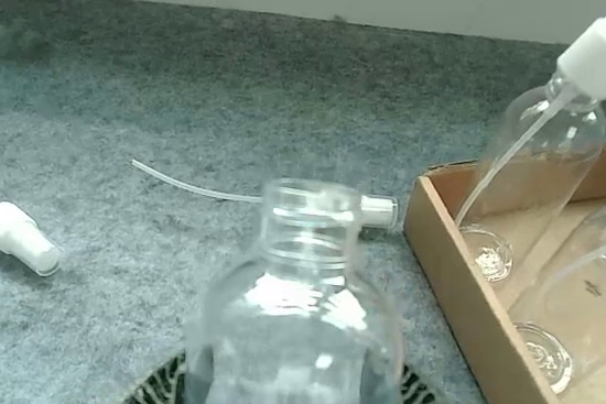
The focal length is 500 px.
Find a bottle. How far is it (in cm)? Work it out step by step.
Position in the image: (548, 142)
Edges: (503, 119), (584, 175)
Size in the image = sqrt((584 - 503)^2 + (175 - 119)^2) = 98 px
True size ≈ 3.9 cm
Depth = focal length * true size / size in the image = 500 * 3.9 / 98 = 19.9 cm
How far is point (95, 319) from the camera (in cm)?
24.3
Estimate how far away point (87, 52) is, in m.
0.381
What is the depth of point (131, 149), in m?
0.318
